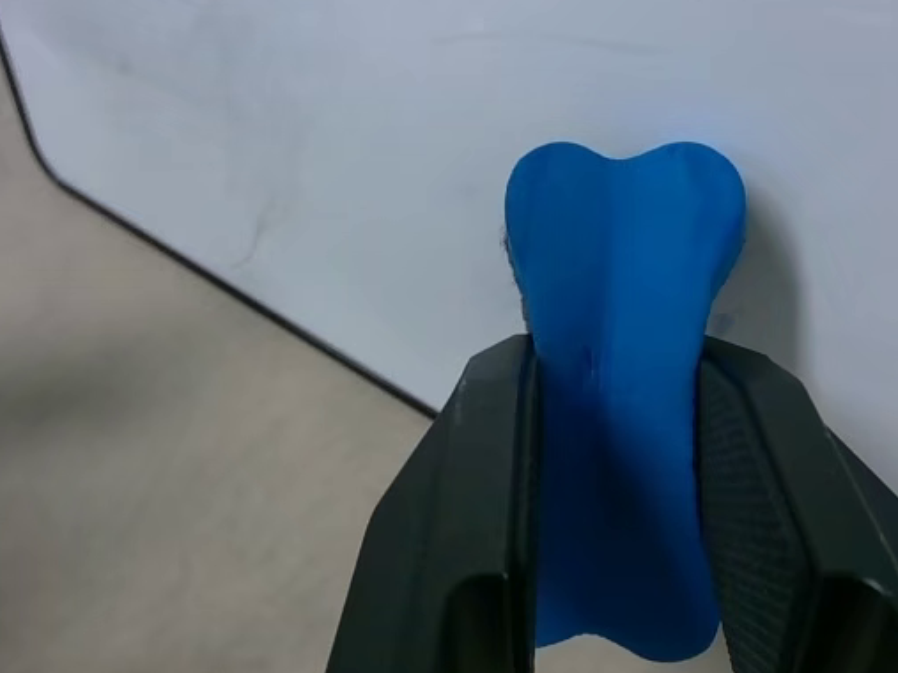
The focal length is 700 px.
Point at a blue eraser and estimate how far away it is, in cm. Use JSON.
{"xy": [624, 248], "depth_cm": 9.0}
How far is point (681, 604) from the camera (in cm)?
8.9
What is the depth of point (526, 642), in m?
0.063
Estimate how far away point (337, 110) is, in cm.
14.0
